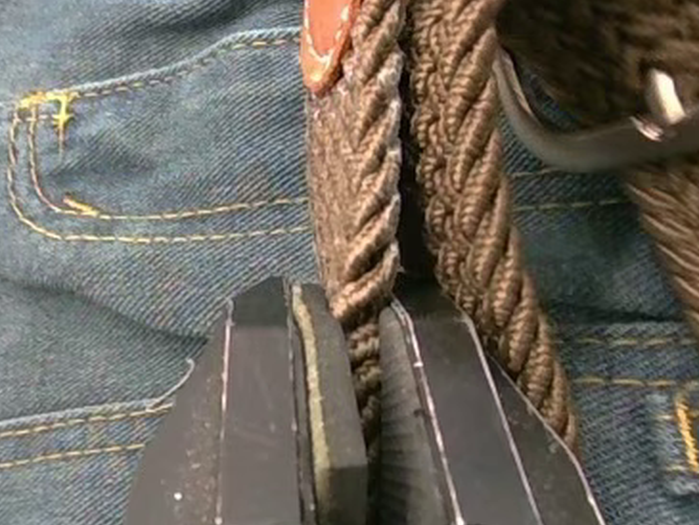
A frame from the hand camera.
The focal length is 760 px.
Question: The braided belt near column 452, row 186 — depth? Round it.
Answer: 8 cm.

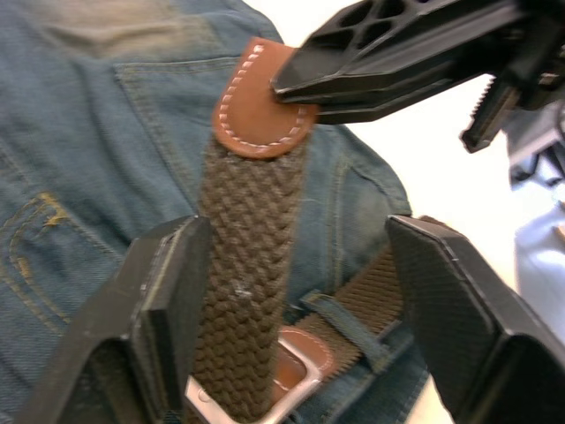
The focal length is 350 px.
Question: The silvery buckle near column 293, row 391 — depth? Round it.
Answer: 11 cm.

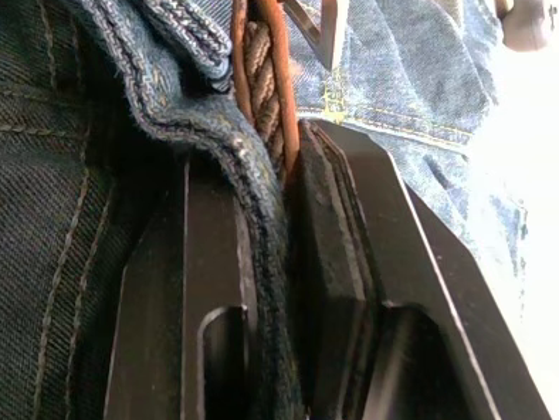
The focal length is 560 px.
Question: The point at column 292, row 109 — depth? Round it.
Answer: 8 cm.

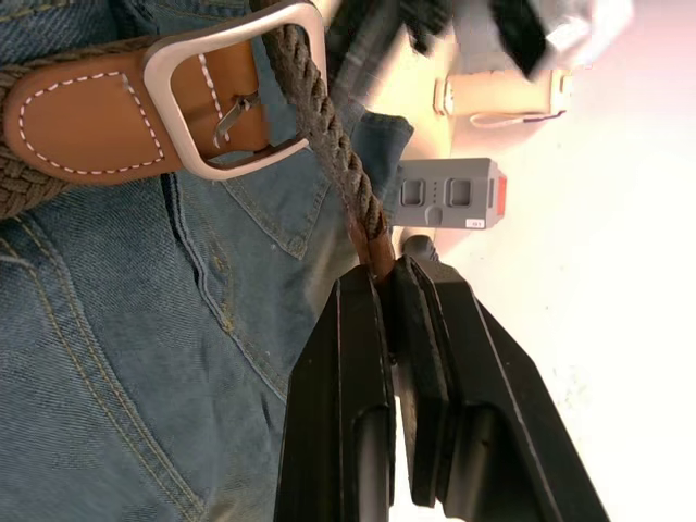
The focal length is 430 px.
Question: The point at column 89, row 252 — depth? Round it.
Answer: 18 cm.

